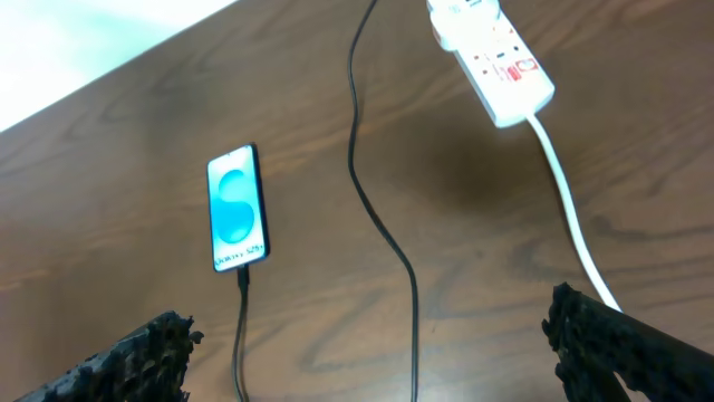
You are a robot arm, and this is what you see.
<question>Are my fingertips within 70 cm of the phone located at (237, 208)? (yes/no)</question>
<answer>Yes</answer>
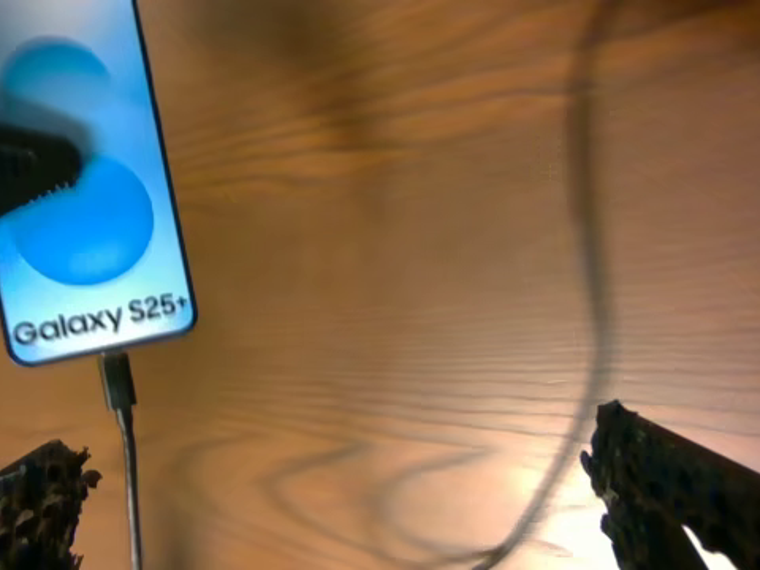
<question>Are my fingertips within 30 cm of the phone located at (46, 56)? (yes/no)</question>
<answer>Yes</answer>
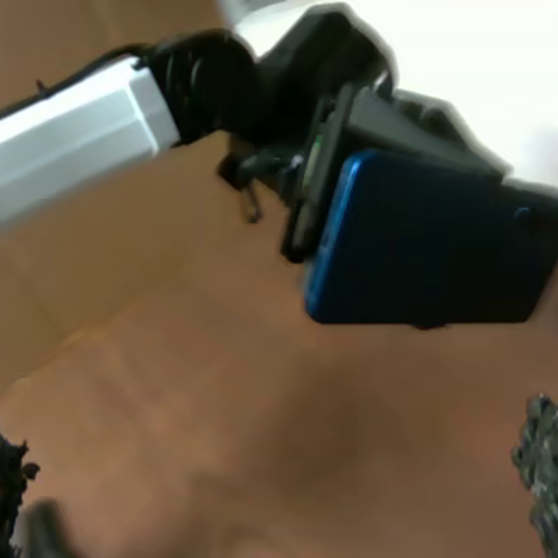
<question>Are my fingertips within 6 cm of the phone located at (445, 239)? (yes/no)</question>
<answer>No</answer>
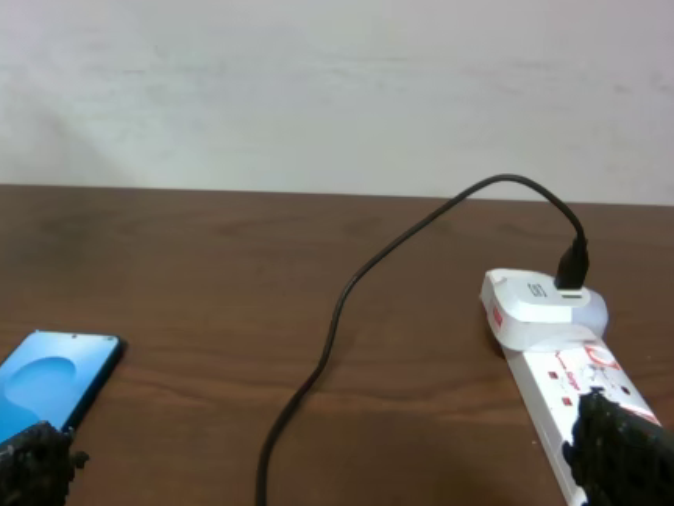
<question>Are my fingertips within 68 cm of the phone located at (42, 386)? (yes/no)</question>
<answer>Yes</answer>
